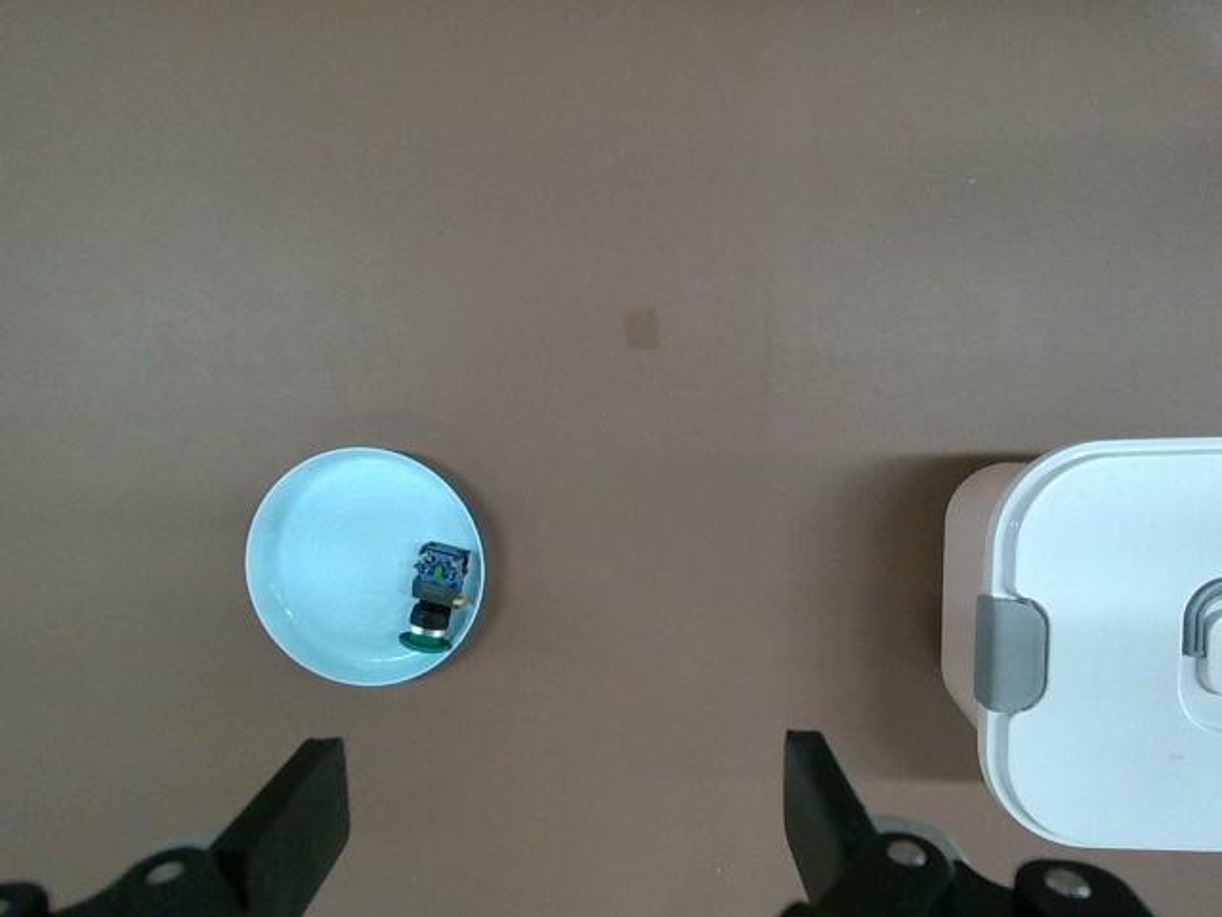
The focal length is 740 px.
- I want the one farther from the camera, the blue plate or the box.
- Between the blue plate and the box, the greater distance from the camera belongs to the blue plate.
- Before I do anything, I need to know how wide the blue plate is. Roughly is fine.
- For the blue plate, the width is 18 cm.
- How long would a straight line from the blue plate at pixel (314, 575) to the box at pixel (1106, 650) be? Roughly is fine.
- The direct distance between the blue plate and the box works out to 54 cm.
